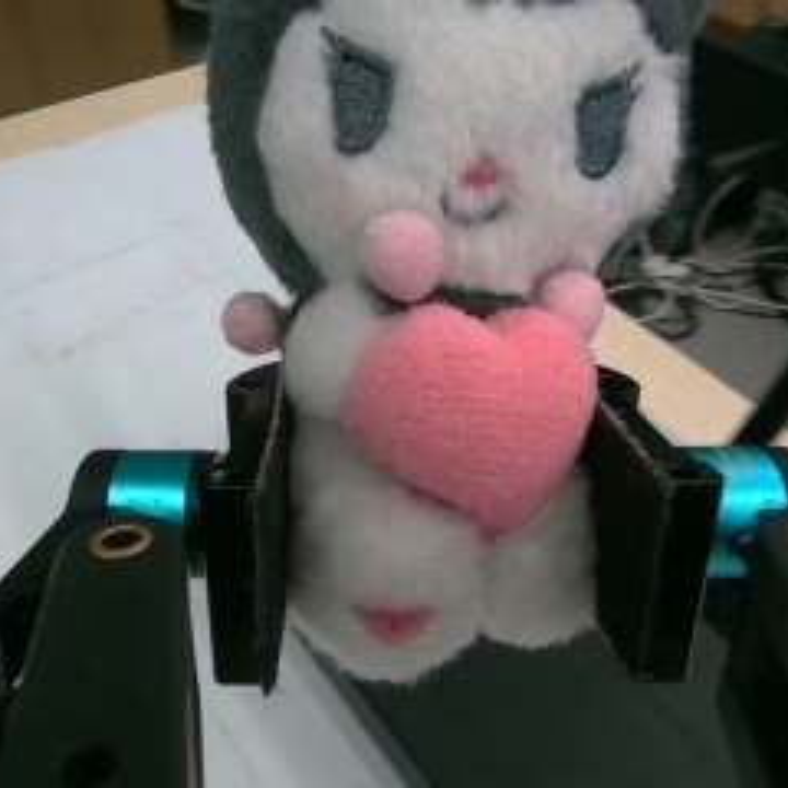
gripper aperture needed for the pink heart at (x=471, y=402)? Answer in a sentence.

A gripper closing on the pink heart at (x=471, y=402) needs an opening of about 26 mm.

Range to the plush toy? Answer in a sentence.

The distance from the camera to the plush toy is 75 mm.

